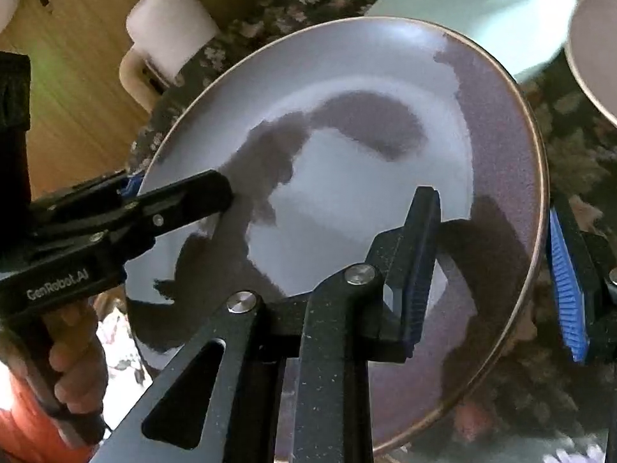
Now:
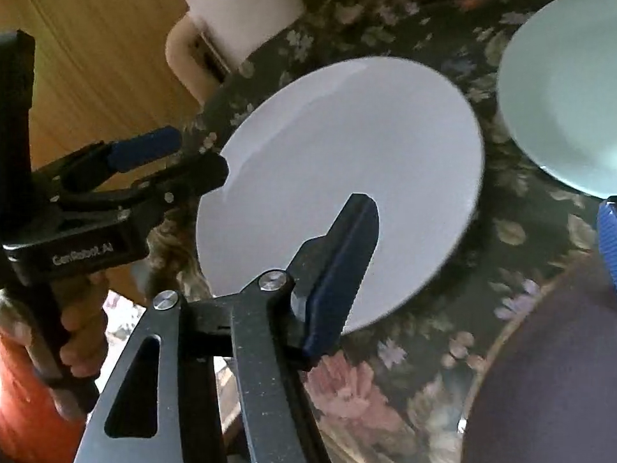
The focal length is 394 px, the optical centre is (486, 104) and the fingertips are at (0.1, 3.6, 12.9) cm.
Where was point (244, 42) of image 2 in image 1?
[175, 61]
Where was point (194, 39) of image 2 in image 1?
[141, 67]
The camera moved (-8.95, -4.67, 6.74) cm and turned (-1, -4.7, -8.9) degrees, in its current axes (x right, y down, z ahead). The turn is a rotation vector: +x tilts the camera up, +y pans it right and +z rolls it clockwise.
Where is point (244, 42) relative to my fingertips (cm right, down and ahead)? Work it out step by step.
In image 1: (175, 61)
Lens distortion: too large to triangulate
Depth ≈ 25.1 cm
Right of the camera ≈ -18.0 cm
Down from the camera ≈ -4.6 cm
Offset = (right, down, depth) - fingertips = (-18.0, -4.6, 25.1) - (0.1, 3.6, 12.9) = (-18.1, -8.2, 12.2) cm
Would the fingertips close on that exact spot? no
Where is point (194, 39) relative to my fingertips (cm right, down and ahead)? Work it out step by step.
In image 1: (141, 67)
Lens distortion: too large to triangulate
Depth ≈ 24.0 cm
Right of the camera ≈ -22.5 cm
Down from the camera ≈ -5.0 cm
Offset = (right, down, depth) - fingertips = (-22.5, -5.0, 24.0) - (0.1, 3.6, 12.9) = (-22.6, -8.6, 11.1) cm
Would the fingertips close on that exact spot? no
